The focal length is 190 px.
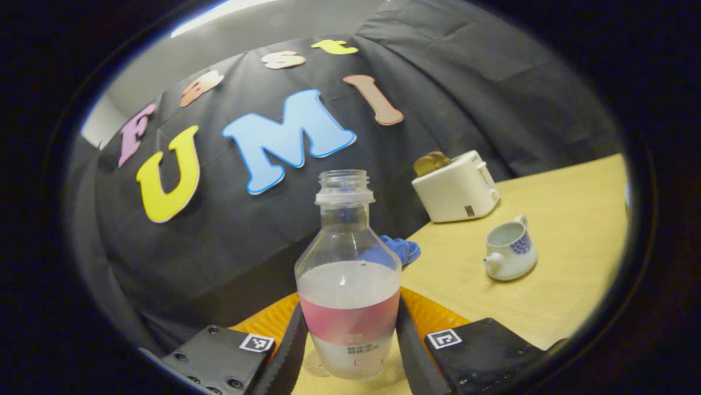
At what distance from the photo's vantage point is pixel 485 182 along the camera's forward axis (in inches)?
15.29

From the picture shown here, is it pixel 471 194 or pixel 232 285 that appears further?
pixel 232 285

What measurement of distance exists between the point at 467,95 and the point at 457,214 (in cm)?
49.9

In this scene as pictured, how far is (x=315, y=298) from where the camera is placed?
84 millimetres

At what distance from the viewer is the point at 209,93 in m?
0.548

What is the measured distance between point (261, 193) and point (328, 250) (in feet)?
1.656

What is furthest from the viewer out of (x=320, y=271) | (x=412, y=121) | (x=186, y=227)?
(x=412, y=121)

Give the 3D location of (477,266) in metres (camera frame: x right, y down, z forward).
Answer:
(0.223, 0.131, 0.253)

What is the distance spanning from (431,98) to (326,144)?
55.7 cm

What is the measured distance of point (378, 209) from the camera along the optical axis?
23.37 inches

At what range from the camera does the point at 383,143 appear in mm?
637

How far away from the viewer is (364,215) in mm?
104

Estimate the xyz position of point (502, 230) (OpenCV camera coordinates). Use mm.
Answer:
(228, 52, 210)

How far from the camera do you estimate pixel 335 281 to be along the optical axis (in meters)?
0.084

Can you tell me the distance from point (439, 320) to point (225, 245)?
1.962 ft

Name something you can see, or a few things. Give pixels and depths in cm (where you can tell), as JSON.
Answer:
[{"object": "uncapped clear water bottle", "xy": [348, 286]}, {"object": "white toaster", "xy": [457, 188], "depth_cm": 42.7}, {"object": "white-and-blue teapot", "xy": [510, 250]}, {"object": "round coaster", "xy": [316, 363]}, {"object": "folded blue cloth", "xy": [402, 249], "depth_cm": 45.7}]

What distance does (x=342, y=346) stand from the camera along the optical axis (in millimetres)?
79

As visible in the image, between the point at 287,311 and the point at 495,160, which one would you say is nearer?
the point at 287,311
